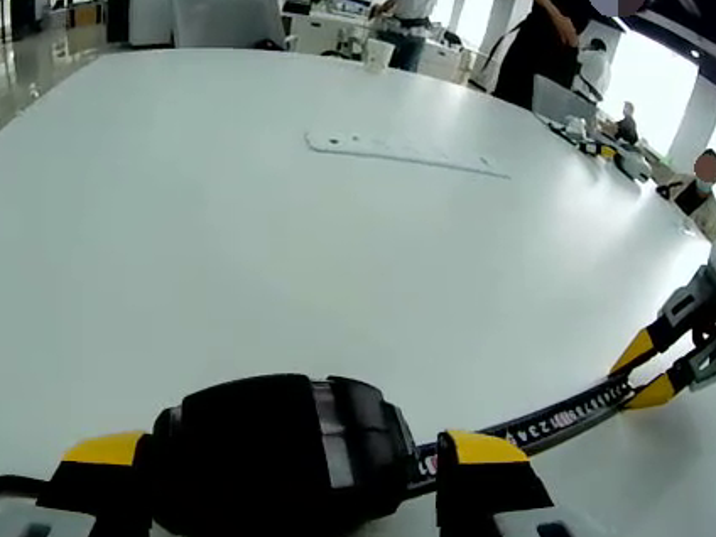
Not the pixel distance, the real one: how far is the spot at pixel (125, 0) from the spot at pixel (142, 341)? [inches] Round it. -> 188 inches.
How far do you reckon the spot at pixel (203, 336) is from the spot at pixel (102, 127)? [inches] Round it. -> 14 inches.
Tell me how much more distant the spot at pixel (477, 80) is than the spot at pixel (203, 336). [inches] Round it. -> 182 inches.
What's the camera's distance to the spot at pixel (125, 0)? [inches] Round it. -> 103 inches.
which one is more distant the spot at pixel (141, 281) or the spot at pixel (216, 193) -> The spot at pixel (216, 193).
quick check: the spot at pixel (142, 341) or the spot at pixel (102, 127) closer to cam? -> The spot at pixel (142, 341).
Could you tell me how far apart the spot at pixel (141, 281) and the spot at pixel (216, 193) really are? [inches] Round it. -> 4 inches.
